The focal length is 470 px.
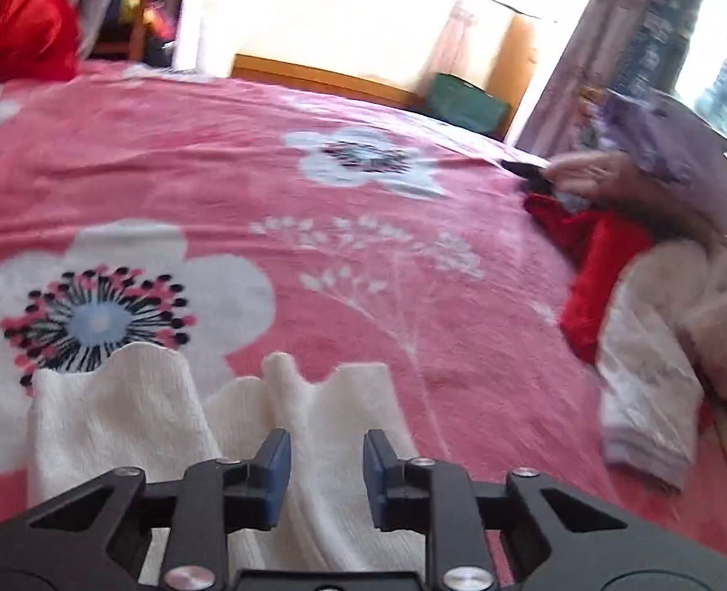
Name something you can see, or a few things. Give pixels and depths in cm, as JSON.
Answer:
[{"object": "pink flowered blanket", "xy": [264, 210], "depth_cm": 40.0}, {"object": "big white flower", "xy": [101, 317], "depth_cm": 25.3}]

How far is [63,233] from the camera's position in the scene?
298mm

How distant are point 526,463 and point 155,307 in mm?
249

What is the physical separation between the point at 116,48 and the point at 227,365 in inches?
42.86

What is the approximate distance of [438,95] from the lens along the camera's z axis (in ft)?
9.172

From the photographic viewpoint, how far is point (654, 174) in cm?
39.3

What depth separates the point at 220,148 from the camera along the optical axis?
0.479 metres

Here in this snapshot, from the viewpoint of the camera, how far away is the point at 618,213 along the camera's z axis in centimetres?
45.4

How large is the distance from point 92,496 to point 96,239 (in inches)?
11.29

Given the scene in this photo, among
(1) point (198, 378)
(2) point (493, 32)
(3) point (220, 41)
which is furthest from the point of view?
(2) point (493, 32)

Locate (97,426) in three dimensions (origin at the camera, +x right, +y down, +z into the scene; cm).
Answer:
(-11.1, 5.4, 16.8)

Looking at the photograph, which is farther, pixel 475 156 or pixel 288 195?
pixel 475 156

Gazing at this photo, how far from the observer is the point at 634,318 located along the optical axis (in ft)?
1.183

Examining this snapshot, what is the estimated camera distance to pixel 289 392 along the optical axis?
21.1 centimetres

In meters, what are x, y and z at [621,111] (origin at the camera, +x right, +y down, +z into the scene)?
(0.293, -0.212, 0.444)

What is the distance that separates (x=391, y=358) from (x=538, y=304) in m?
0.190

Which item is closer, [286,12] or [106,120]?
[106,120]

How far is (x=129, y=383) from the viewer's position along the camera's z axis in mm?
188
